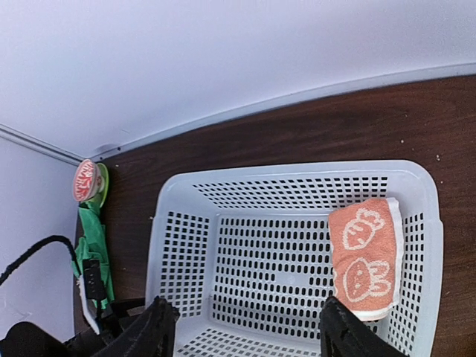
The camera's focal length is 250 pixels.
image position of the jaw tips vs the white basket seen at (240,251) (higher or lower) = lower
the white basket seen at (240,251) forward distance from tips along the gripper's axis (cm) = 24.1
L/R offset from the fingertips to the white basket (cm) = left by 0.4
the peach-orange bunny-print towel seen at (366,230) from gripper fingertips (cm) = 20.2
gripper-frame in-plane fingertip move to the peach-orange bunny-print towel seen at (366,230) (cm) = right by 13.2, down by 6.3
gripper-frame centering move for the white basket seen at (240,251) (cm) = left by 0.4, down by 17.1
